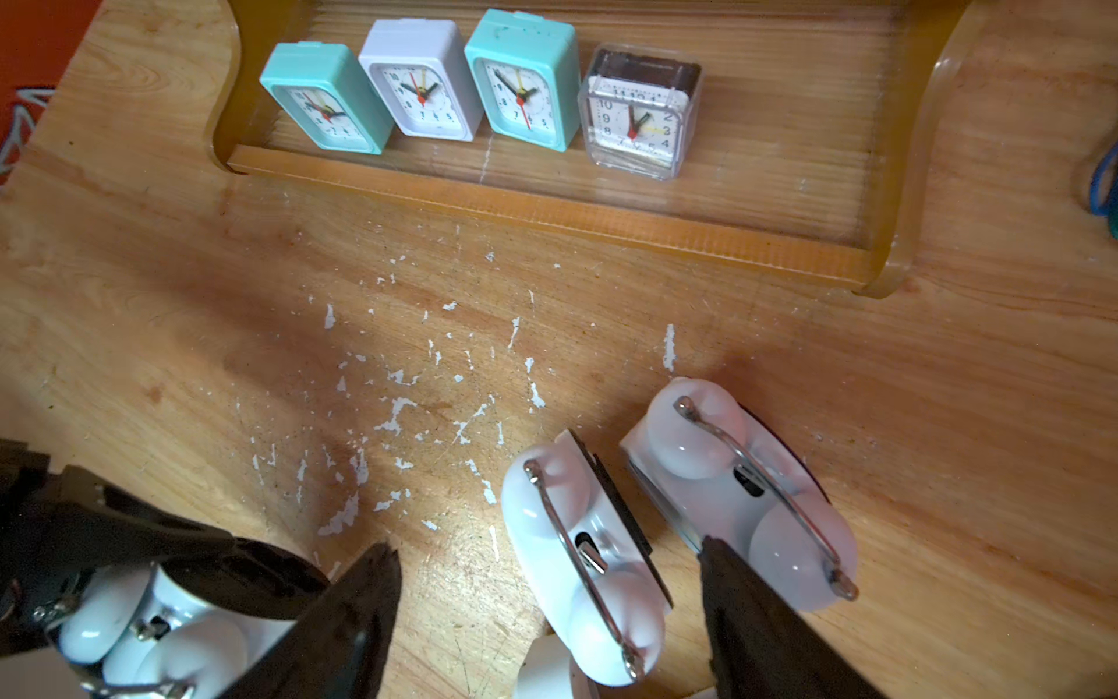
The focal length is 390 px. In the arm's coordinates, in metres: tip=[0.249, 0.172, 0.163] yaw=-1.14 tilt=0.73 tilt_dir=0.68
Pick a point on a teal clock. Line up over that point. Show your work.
Teal clock: at (312, 76)
Going straight down, the gripper lands at: (571, 534)
Error right in the image ≈ -0.169 m
Error up in the image ≈ 0.237 m
Image right, in the arm's axes = (cos(yaw), sin(yaw)) = (cos(-1.14), sin(-1.14)) = (0.418, -0.909)
Image up, in the arm's axes = (-sin(yaw), cos(yaw)) = (0.909, 0.418)
Move = error right * image right + error up * image up = -0.169 * (0.418, -0.909) + 0.237 * (0.909, 0.418) = (0.145, 0.253) m
Target = tip + move = (0.249, 0.172) + (0.145, 0.253) = (0.394, 0.425) m
Distance to move = sqrt(0.145^2 + 0.253^2) = 0.292 m
Lined up before the move (within 0.02 m)? 0.292 >= 0.02, so no
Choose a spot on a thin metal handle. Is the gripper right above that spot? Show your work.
Thin metal handle: at (844, 588)
Going straight down, the gripper lands at: (571, 534)
Error right in the image ≈ 0.084 m
Error up in the image ≈ -0.014 m
Image right, in the arm's axes = (cos(yaw), sin(yaw)) = (cos(-1.14), sin(-1.14)) = (0.418, -0.909)
Image up, in the arm's axes = (-sin(yaw), cos(yaw)) = (0.909, 0.418)
Move = error right * image right + error up * image up = 0.084 * (0.418, -0.909) + (-0.014) * (0.909, 0.418) = (0.022, -0.082) m
Target = tip + move = (0.249, 0.172) + (0.022, -0.082) = (0.271, 0.090) m
Distance to move = sqrt(0.022^2 + (-0.082)^2) = 0.085 m
Lined up (within 0.02 m)? 0.085 >= 0.02, so no
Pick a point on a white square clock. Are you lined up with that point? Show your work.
White square clock: at (413, 59)
Going straight down, the gripper lands at: (571, 534)
Error right in the image ≈ -0.098 m
Error up in the image ≈ 0.233 m
Image right, in the arm's axes = (cos(yaw), sin(yaw)) = (cos(-1.14), sin(-1.14)) = (0.418, -0.909)
Image up, in the arm's axes = (-sin(yaw), cos(yaw)) = (0.909, 0.418)
Move = error right * image right + error up * image up = -0.098 * (0.418, -0.909) + 0.233 * (0.909, 0.418) = (0.171, 0.186) m
Target = tip + move = (0.249, 0.172) + (0.171, 0.186) = (0.420, 0.358) m
Distance to move = sqrt(0.171^2 + 0.186^2) = 0.253 m
Lined up (within 0.02 m)? 0.253 >= 0.02, so no
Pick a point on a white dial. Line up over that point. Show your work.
White dial: at (522, 93)
Going straight down, the gripper lands at: (571, 534)
Error right in the image ≈ -0.036 m
Error up in the image ≈ 0.217 m
Image right, in the arm's axes = (cos(yaw), sin(yaw)) = (cos(-1.14), sin(-1.14)) = (0.418, -0.909)
Image up, in the arm's axes = (-sin(yaw), cos(yaw)) = (0.909, 0.418)
Move = error right * image right + error up * image up = -0.036 * (0.418, -0.909) + 0.217 * (0.909, 0.418) = (0.182, 0.123) m
Target = tip + move = (0.249, 0.172) + (0.182, 0.123) = (0.431, 0.295) m
Distance to move = sqrt(0.182^2 + 0.123^2) = 0.220 m
Lined up before the move (within 0.02 m)? 0.220 >= 0.02, so no
